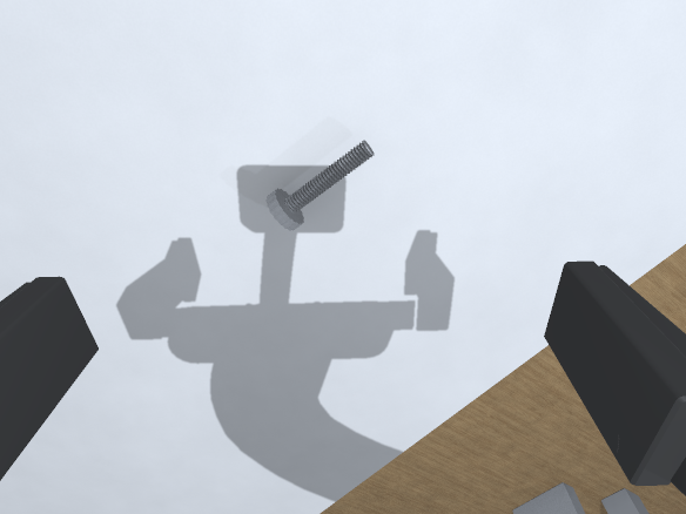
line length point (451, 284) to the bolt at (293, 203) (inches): 4
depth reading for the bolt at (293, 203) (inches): 7
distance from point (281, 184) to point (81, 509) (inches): 13
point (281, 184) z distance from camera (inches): 7
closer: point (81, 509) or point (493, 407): point (81, 509)
